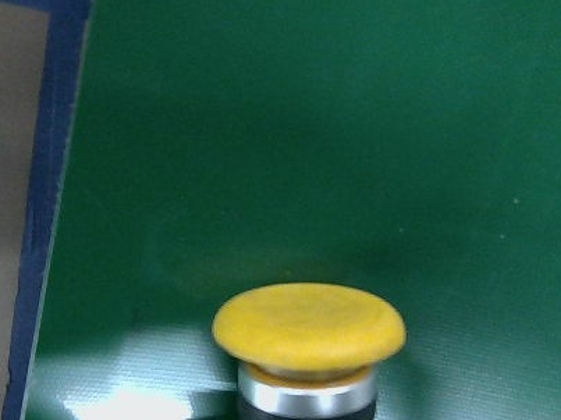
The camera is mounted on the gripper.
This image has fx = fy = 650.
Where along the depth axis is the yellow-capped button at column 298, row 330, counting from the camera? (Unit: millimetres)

132 mm

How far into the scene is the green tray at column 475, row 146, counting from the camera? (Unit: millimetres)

147 mm

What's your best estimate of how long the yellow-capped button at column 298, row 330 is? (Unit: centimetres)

4.0 cm

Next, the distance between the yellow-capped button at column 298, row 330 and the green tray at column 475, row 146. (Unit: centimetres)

6.0 cm

